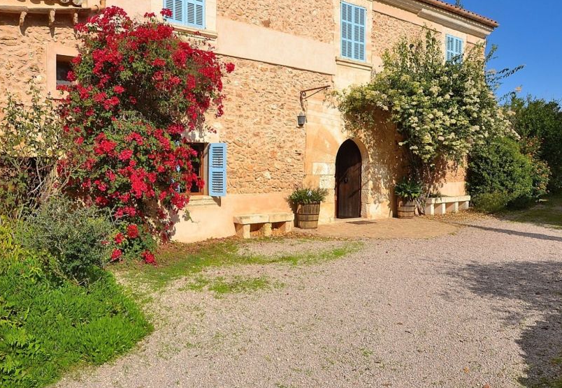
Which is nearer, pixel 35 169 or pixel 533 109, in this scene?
pixel 35 169

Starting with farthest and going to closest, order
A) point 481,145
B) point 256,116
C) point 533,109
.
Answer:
point 533,109
point 481,145
point 256,116

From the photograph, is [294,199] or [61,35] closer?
[61,35]

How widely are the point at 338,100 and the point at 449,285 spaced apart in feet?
20.0

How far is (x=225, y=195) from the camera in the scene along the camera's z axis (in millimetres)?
8689

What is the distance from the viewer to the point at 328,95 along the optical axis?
10.8 m

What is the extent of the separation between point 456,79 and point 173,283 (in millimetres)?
9180

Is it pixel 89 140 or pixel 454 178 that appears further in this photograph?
pixel 454 178

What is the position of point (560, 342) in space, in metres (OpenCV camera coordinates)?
(2.53, 1.37, 4.43)

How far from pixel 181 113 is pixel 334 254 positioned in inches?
147

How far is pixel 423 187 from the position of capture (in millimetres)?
13034

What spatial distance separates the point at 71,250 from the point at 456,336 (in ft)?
13.6

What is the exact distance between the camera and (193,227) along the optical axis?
8.37m

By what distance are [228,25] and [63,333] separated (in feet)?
23.1

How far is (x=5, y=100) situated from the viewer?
623 centimetres

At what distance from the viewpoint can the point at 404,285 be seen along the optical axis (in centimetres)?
616

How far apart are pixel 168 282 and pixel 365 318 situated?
263 centimetres

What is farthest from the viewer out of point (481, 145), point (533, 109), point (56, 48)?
point (533, 109)

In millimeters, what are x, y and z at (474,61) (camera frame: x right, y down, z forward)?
(4930, -3463, 11843)

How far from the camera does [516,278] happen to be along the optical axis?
6.65m

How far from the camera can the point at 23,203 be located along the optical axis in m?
6.00

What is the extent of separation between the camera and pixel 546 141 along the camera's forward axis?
56.5 ft

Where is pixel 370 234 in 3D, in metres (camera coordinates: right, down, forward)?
(1.93, 0.88, 10.03)
